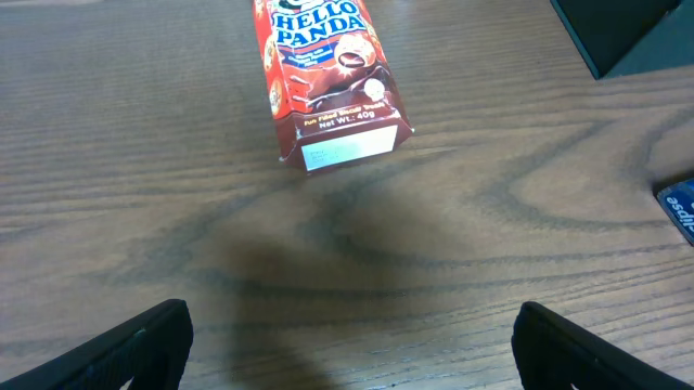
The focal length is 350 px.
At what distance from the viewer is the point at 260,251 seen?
20.4 cm

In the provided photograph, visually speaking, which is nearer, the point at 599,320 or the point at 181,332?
the point at 181,332

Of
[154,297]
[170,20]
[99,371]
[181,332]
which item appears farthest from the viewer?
[170,20]

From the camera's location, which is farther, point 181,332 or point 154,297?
point 154,297

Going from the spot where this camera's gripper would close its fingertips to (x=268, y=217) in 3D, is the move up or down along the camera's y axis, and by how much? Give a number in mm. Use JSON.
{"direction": "up", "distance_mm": 20}

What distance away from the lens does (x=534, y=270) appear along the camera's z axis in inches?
8.03

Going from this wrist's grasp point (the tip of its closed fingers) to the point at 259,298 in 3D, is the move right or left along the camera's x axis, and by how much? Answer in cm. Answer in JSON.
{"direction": "left", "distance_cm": 4.8}

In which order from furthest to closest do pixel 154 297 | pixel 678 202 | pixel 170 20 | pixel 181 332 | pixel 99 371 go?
pixel 170 20 > pixel 678 202 > pixel 154 297 > pixel 181 332 > pixel 99 371

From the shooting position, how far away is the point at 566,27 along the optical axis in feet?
0.892

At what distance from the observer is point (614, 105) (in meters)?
0.248

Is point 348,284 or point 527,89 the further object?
point 527,89

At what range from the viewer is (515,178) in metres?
0.225

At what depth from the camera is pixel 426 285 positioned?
199 millimetres

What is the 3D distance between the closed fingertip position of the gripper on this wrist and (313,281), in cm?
10.6

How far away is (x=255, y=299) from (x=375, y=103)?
4.97 inches

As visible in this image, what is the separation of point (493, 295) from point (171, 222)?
192 mm

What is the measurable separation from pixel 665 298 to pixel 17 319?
14.14 inches

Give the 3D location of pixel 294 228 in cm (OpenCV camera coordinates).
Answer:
(-3.2, 2.0, 20.9)

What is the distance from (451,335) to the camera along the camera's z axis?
190 millimetres

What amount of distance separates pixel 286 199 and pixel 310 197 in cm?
1.5

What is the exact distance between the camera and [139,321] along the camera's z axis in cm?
7.9

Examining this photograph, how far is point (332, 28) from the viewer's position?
20.8 centimetres

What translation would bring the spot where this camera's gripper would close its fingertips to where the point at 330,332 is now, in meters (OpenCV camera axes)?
(-0.009, 0.040, 0.094)

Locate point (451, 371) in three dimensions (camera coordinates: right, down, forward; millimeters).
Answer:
(54, 93, 184)

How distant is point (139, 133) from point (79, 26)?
113 mm

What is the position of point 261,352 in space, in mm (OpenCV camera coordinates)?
(-46, 83, 185)

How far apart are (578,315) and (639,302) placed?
0.124ft
